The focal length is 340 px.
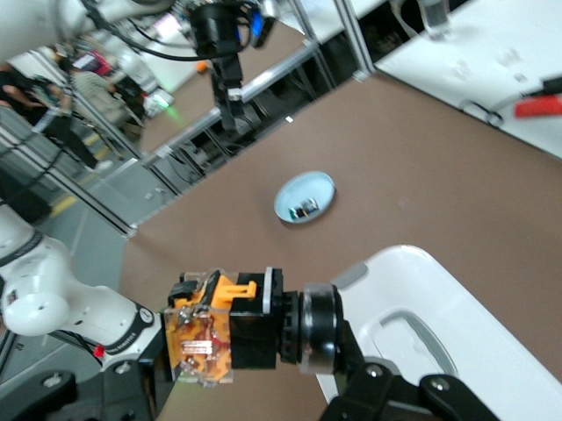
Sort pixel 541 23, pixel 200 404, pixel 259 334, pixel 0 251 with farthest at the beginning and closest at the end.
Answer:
pixel 541 23, pixel 200 404, pixel 0 251, pixel 259 334

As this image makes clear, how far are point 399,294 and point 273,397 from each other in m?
0.339

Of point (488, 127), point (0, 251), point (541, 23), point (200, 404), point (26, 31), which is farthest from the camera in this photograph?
point (541, 23)

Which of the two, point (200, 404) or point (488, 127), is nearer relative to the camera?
point (200, 404)

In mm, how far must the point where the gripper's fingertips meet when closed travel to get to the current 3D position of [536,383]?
364

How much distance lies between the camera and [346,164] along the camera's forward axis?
100.1 cm

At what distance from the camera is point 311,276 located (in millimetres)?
797

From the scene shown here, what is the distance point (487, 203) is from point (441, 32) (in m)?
0.805

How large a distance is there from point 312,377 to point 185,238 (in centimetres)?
68.9

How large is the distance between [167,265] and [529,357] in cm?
98.4

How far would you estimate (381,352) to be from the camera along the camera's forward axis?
0.459 meters

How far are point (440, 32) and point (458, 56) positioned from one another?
181 millimetres

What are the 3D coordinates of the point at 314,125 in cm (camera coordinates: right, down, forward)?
(11.4, -31.1, 122.5)

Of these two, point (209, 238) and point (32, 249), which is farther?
point (209, 238)

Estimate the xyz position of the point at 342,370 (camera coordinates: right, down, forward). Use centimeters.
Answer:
(2.2, 6.0, 12.7)

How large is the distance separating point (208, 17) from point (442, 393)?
0.532 m

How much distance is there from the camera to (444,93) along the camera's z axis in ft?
3.258

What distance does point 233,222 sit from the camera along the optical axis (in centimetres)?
108.5

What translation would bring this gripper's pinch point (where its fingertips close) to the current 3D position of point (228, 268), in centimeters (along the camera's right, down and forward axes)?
(-14.2, 10.0, 79.2)

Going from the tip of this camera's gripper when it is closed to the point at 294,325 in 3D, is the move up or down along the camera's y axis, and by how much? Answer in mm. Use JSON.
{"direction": "up", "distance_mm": 18}

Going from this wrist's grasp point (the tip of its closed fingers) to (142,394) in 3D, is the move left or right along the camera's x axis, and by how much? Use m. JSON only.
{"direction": "left", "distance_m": 0.031}

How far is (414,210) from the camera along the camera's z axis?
2.544ft

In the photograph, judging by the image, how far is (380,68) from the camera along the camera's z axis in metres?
1.262

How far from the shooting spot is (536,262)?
57.9cm

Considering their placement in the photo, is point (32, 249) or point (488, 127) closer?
point (32, 249)

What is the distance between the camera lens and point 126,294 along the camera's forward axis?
1.118 m

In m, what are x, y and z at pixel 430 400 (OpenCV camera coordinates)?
(0.043, 0.055, 0.097)
